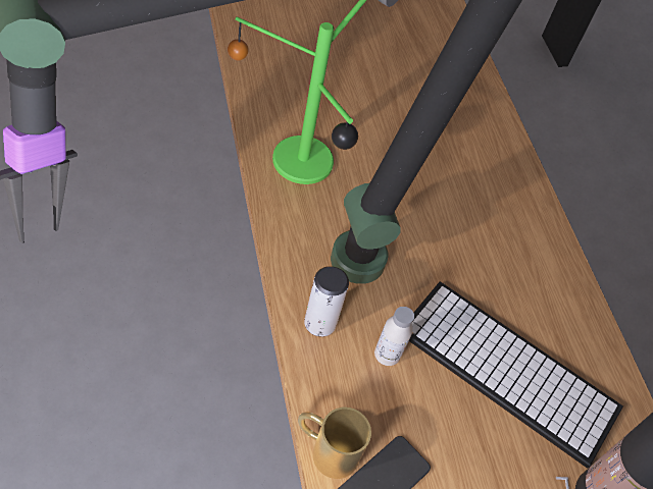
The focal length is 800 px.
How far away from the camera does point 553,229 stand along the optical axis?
149.9cm

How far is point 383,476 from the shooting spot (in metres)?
1.162

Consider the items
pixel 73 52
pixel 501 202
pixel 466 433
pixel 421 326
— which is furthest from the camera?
pixel 73 52

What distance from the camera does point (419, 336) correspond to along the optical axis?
1300mm

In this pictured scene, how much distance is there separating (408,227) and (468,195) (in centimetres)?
15.3

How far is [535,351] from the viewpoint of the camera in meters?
1.318

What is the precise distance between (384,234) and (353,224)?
5.1cm

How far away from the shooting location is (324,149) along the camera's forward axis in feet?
4.976

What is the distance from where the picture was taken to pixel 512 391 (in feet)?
4.160

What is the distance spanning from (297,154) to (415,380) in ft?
1.611

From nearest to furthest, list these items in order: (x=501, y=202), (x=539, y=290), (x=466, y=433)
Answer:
(x=466, y=433)
(x=539, y=290)
(x=501, y=202)

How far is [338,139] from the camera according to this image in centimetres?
127.1

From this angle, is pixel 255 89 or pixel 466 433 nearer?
pixel 466 433

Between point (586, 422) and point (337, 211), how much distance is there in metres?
0.554

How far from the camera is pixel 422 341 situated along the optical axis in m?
1.298

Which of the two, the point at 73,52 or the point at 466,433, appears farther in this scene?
the point at 73,52

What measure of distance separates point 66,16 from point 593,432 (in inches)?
37.90

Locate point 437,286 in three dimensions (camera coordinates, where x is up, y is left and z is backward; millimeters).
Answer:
(-73, -190, -1367)

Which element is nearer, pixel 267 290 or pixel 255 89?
pixel 267 290

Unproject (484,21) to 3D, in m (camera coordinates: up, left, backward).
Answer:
(0.270, -0.191, -0.964)

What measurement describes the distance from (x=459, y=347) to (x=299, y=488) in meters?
0.817

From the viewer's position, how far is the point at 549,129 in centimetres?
281.3

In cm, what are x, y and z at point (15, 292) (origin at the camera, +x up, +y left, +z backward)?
(-13.0, 83.4, -213.6)
